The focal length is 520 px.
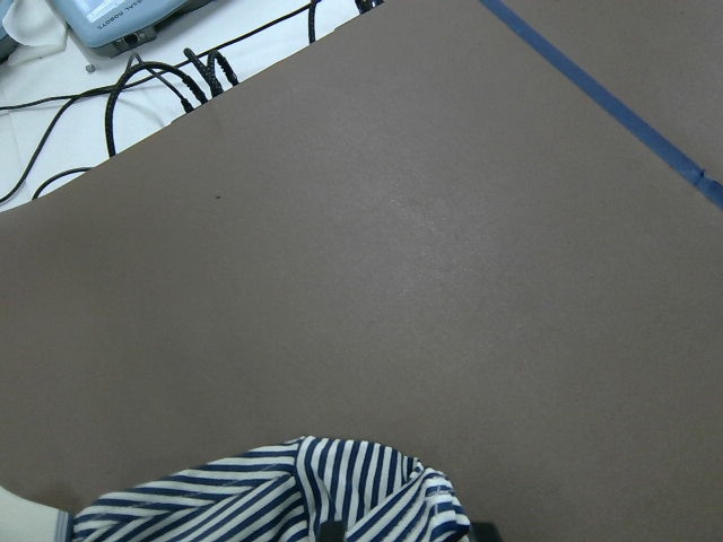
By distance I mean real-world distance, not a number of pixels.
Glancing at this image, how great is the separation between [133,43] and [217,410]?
18.58 inches

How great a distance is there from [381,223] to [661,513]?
0.179m

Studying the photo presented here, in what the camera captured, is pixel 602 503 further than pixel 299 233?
No

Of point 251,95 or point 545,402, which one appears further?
point 251,95

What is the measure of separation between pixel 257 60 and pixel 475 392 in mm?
416

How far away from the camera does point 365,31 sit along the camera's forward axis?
0.355m

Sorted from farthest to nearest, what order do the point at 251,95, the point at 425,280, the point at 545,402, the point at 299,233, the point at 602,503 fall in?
1. the point at 251,95
2. the point at 299,233
3. the point at 425,280
4. the point at 545,402
5. the point at 602,503

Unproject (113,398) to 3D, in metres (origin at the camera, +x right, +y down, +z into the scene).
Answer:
(-0.127, 0.066, 0.266)

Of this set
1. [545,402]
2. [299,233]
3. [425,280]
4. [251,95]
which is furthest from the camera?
[251,95]

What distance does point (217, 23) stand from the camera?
558mm

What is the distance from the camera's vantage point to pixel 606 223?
258 mm

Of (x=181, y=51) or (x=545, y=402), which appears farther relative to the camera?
(x=181, y=51)

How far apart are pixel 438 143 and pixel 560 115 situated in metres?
0.069

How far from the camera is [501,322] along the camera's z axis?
0.807ft

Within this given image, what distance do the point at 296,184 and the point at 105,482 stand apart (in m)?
0.182

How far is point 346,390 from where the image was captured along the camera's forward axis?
9.63 inches

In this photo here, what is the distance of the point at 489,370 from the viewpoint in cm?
23.7

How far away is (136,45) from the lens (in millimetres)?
565

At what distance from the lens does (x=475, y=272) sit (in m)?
0.260

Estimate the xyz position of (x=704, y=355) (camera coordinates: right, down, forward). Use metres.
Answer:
(0.145, 0.037, 0.222)

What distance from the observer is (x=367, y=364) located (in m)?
0.249

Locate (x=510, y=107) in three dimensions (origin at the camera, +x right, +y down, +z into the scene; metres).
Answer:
(0.085, -0.093, 0.302)

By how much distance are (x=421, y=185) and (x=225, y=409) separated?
0.156m
